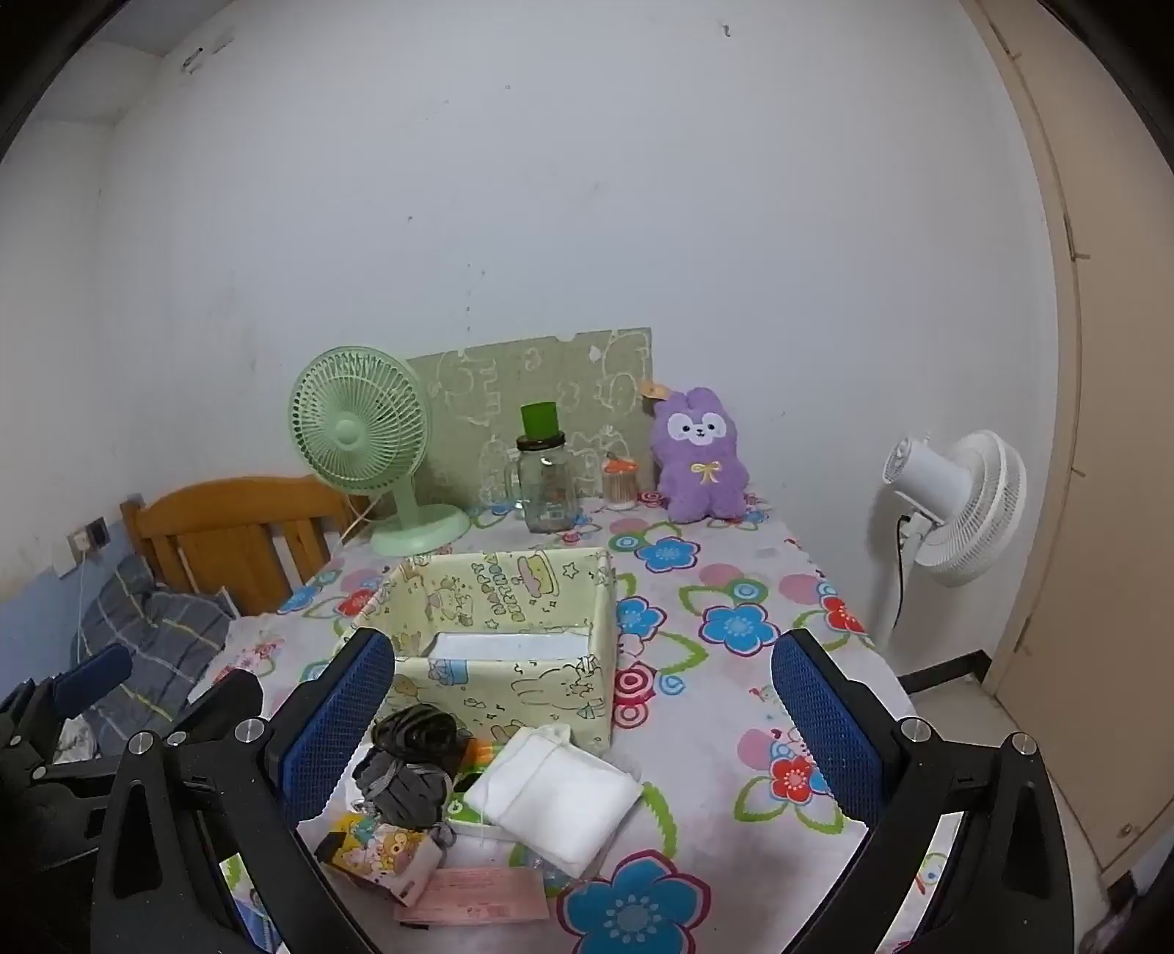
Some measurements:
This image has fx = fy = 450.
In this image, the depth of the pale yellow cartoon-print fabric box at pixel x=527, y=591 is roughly 405 millimetres.
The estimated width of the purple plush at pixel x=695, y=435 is 118 millimetres.
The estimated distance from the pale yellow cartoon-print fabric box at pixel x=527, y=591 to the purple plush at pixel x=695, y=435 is 372 millimetres.
